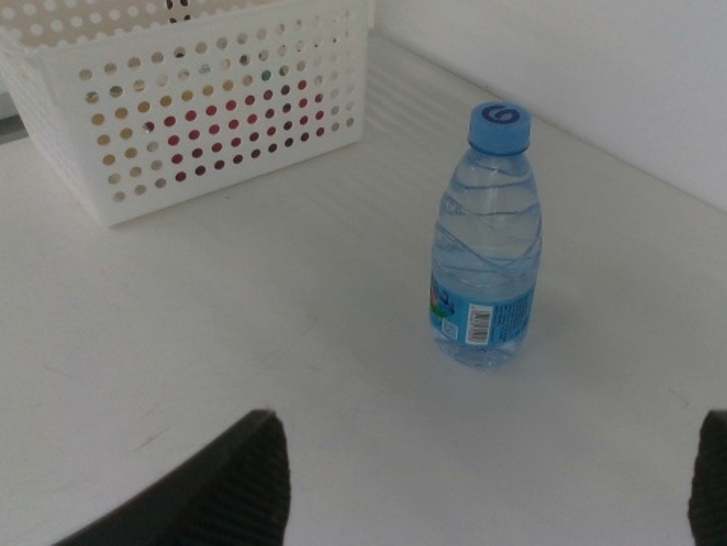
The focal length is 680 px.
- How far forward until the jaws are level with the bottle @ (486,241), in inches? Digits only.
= 9.9
